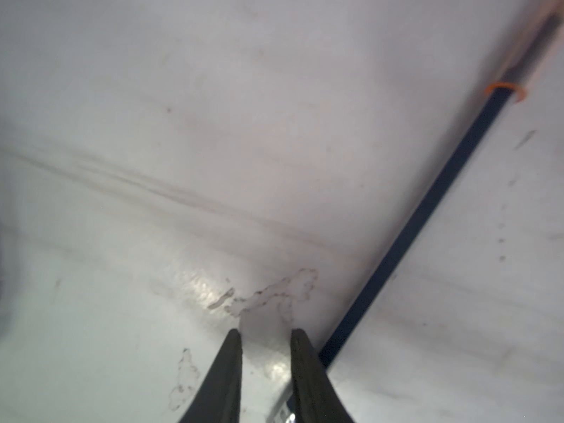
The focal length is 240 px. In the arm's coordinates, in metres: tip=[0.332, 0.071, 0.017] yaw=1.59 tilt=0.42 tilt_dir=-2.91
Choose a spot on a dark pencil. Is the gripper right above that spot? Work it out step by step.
Dark pencil: pixel (416, 220)
Spot straight below the gripper: (270, 341)
Offset right in the image ≈ 0.053 m
Offset up in the image ≈ 0.047 m
Image right, in the arm's axes = (cos(yaw), sin(yaw)) = (cos(1.59), sin(1.59)) = (-0.019, 1.000)
Image up, in the arm's axes = (-sin(yaw), cos(yaw)) = (-1.000, -0.019)
Move = offset right × image right + offset up × image up = 0.053 × (-0.019, 1.000) + 0.047 × (-1.000, -0.019) = (-0.048, 0.052) m
New position = tip + move = (0.332, 0.071) + (-0.048, 0.052) = (0.284, 0.123) m
Distance to move = √((-0.048)² + 0.052²) = 0.071 m
Lined up (within 0.02 m)? 0.071 ≥ 0.02, so no
